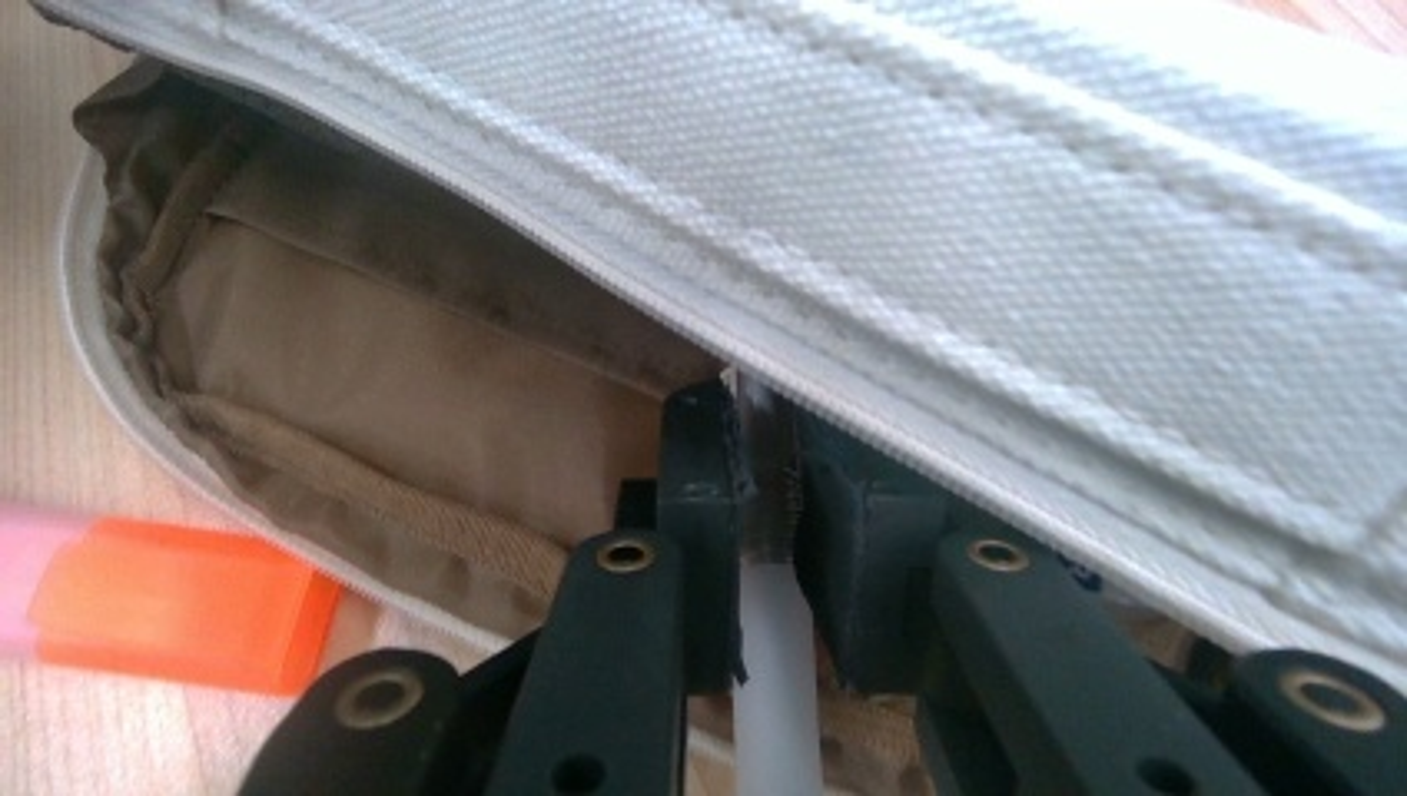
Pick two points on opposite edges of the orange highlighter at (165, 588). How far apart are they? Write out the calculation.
True size ≈ 2.2 cm
Endpoints: (154, 674), (174, 529)
Apparent size = √((174 − 154)² + (674 − 529)²) = 146 px
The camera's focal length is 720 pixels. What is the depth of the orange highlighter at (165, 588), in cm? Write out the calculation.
Depth = focal length × true size / apparent size = 720 × 2.2 / 146 = 10.8 cm
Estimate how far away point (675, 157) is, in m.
0.062
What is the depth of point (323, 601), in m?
0.120
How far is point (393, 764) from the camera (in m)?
0.043
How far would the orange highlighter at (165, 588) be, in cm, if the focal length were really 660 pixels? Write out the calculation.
Depth = focal length × true size / apparent size = 660 × 2.2 / 146 = 9.9 cm
